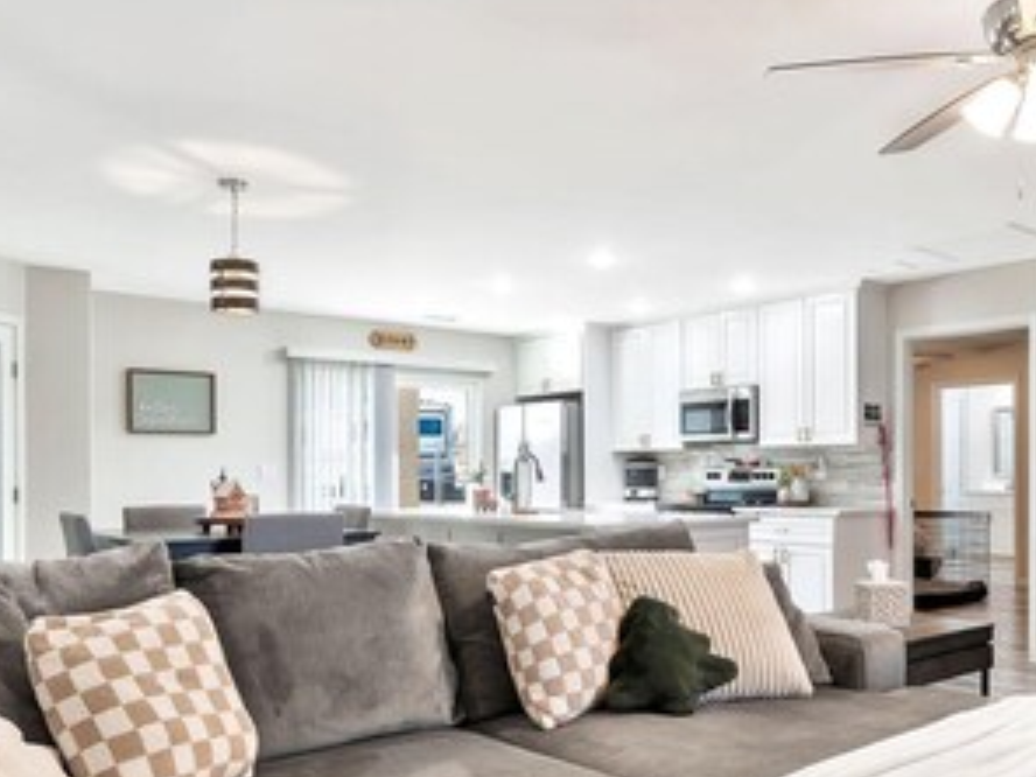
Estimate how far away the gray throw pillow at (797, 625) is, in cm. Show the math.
Edge pixels: (771, 561), (825, 686)
Real span ≈ 40.5 cm
Span in pixels = √((825 - 771)² + (686 - 561)²) = 136 px
Focal length ≈ 950 px
Distance = focal length · real span / span in pixels = 950 · 40.5 / 136 = 282.9 cm
